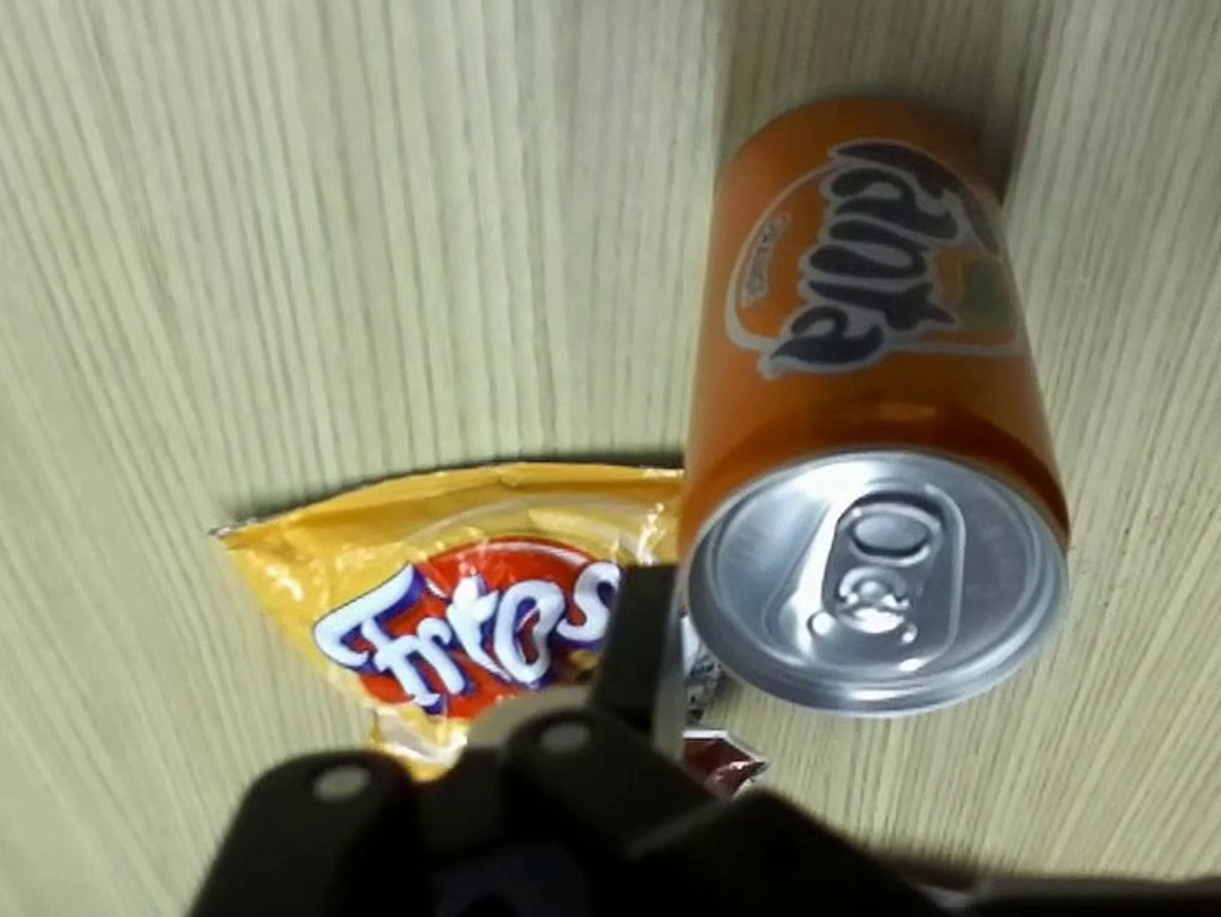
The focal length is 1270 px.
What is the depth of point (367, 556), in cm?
30.2
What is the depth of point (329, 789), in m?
0.106
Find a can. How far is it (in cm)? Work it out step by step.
Position in the image: (875, 518)
Edge pixels: (692, 405), (1042, 405)
Size in the image = 1042 − 692 = 350 px
Physical size ≈ 5.2 cm
Distance = focal length × physical size / size in the image = 1270 × 5.2 / 350 = 18.9 cm
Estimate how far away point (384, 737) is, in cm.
34.3
